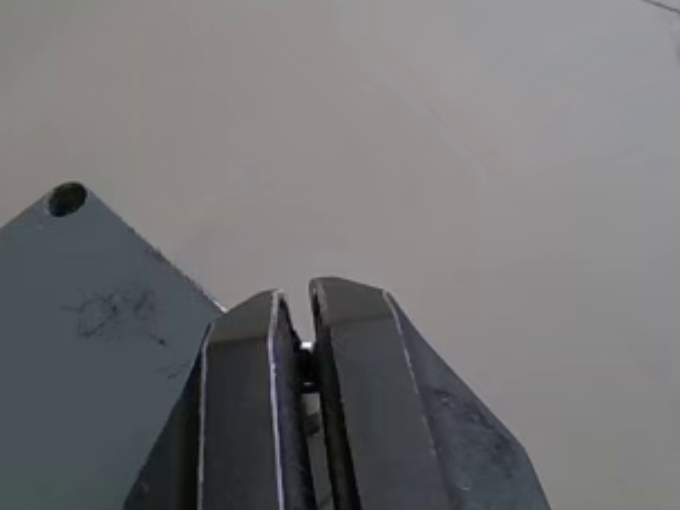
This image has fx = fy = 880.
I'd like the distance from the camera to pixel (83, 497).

~4.4 inches

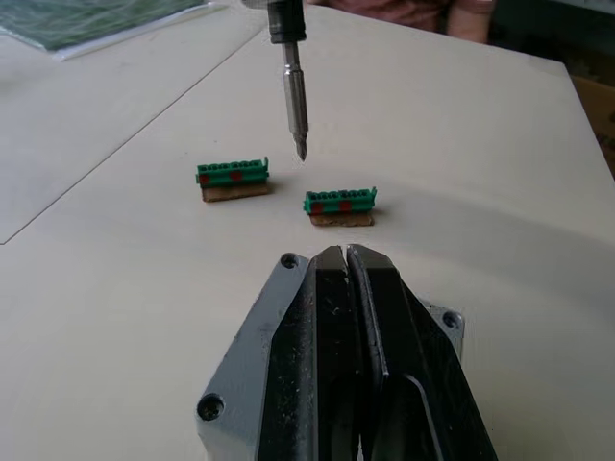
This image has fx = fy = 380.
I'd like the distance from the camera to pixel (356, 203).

~9.6 inches

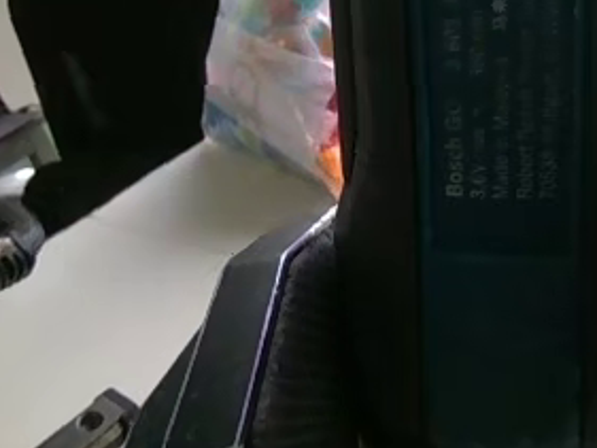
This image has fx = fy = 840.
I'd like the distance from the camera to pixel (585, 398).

~2.9 inches

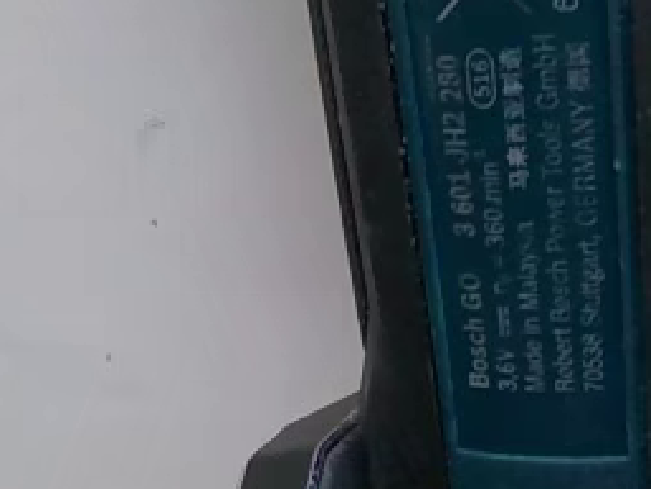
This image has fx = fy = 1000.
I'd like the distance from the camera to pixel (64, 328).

~4.6 inches

